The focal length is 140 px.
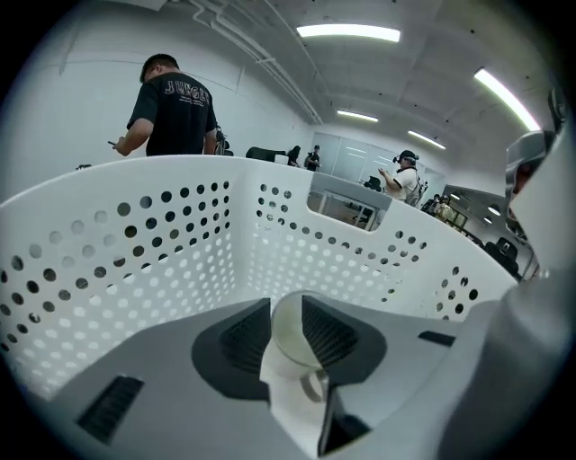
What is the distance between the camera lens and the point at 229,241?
0.551 ft

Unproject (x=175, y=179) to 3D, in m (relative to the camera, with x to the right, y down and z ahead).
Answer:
(-0.087, -0.041, 0.085)

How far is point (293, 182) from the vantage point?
139 mm

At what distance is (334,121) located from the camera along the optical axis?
171.51 inches

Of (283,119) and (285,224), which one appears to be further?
(283,119)

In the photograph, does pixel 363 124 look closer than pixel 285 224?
No

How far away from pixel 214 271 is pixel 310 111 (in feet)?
17.419

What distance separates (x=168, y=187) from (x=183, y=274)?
0.283 ft

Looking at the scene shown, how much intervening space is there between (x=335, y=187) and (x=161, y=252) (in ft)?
0.550

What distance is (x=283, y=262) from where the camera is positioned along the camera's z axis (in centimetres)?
17.7

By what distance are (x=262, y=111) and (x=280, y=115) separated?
77.2 centimetres

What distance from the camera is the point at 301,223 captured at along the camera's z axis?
150mm

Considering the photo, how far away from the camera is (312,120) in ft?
14.952

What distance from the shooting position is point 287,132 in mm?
3605

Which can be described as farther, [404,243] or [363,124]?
[363,124]

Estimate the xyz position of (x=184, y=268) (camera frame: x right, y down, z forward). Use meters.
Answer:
(-0.104, 0.037, 0.115)

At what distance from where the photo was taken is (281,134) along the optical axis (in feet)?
11.183
